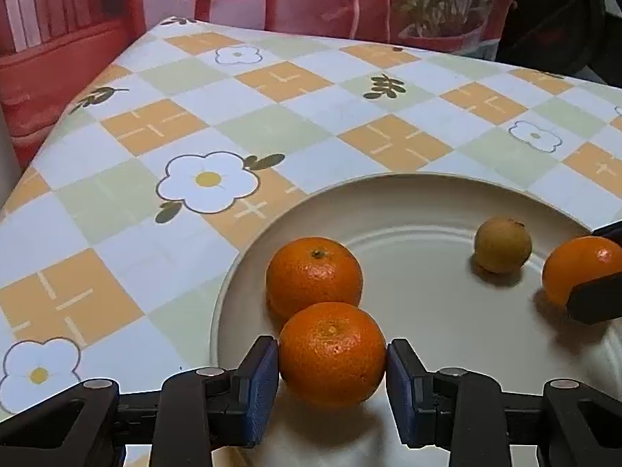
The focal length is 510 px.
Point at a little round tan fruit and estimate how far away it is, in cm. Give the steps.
Location: (501, 246)
Edge pixels: (501, 274), (504, 216)
Span in pixels = sqrt((504 - 501)^2 + (274 - 216)^2) = 58 px
Real span: about 2.7 cm
Depth = focal length * real span / span in pixels = 510 * 2.7 / 58 = 23.7 cm
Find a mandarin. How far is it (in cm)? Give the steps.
Location: (330, 345)
Edge pixels: (332, 302), (332, 407)
Span in pixels = 407 - 302 = 105 px
Real span: about 3.3 cm
Depth = focal length * real span / span in pixels = 510 * 3.3 / 105 = 16.0 cm
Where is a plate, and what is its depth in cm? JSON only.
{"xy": [409, 227], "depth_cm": 24.8}
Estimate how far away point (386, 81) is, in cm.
39.6
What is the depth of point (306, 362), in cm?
14.7
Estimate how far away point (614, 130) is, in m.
0.387
